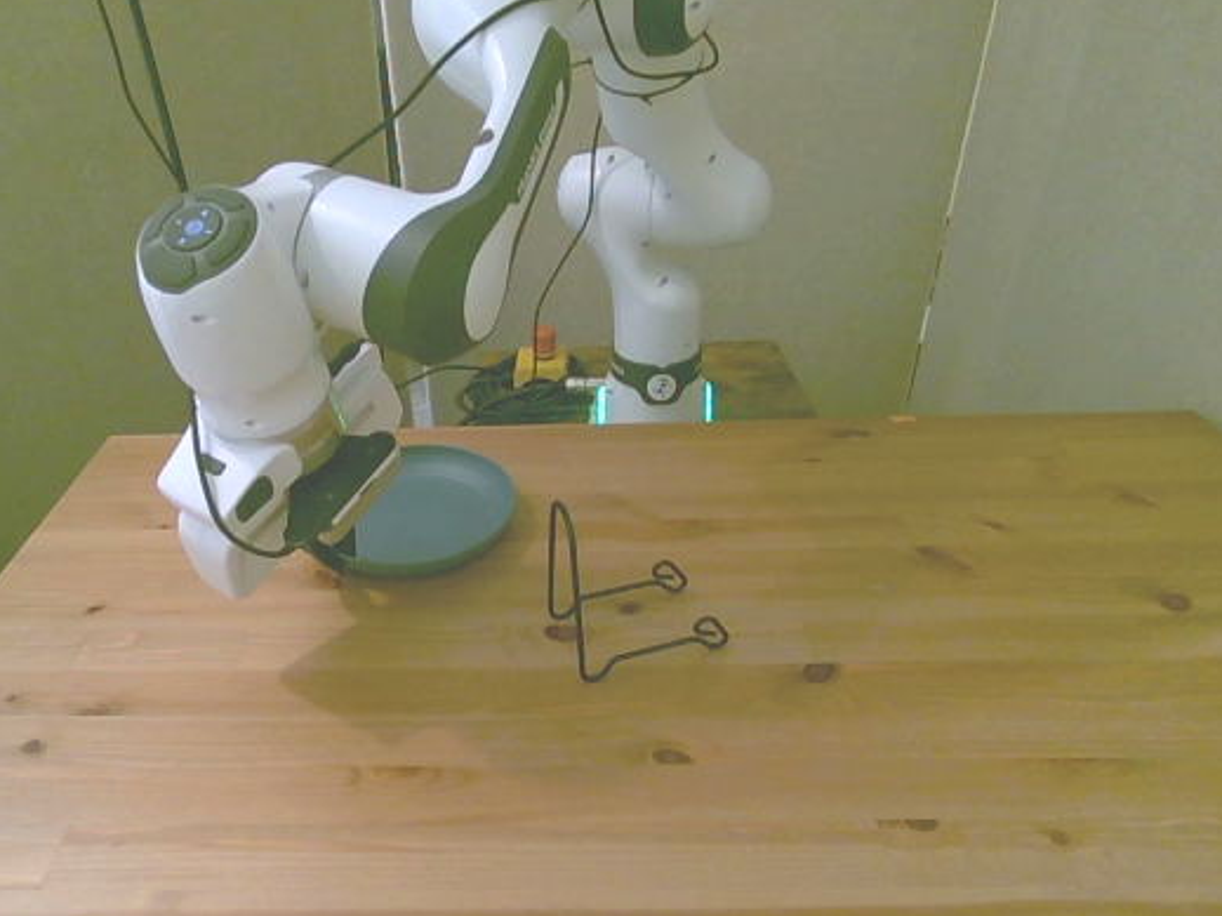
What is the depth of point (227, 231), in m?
0.49
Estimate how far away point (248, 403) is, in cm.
56.0
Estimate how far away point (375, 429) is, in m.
0.71
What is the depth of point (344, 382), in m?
0.67
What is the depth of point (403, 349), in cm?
55.4
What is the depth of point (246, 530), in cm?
63.0
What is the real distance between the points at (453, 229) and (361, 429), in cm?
21.1
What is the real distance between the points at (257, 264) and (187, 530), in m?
0.20
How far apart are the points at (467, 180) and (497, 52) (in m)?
0.10
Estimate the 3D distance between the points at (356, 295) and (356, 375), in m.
0.13
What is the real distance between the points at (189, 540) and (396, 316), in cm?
21.5
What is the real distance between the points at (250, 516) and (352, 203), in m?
0.21
